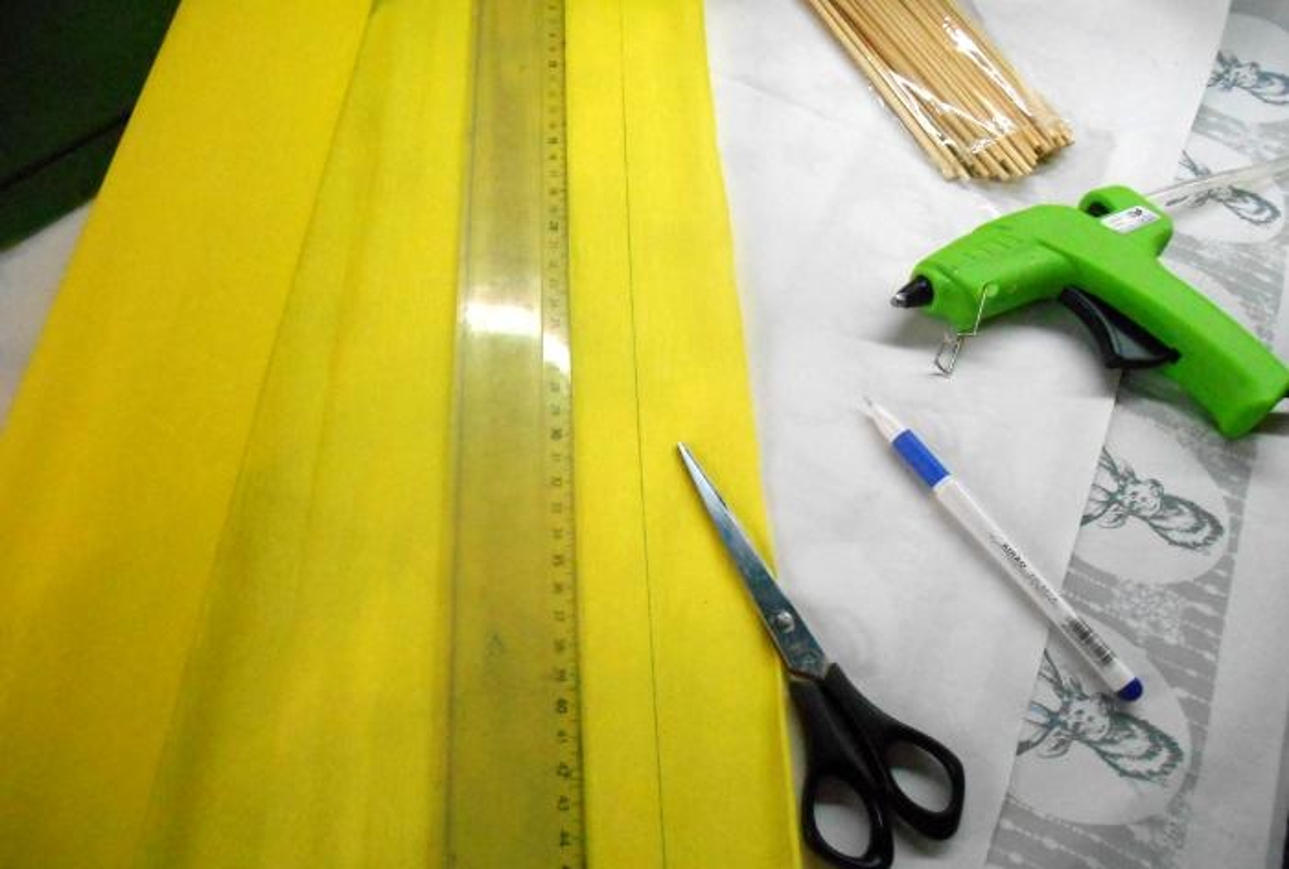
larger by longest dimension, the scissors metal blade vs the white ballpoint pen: the white ballpoint pen
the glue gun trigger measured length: 5.0 cm
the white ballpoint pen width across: 0.8 cm
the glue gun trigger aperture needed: 1.8 cm
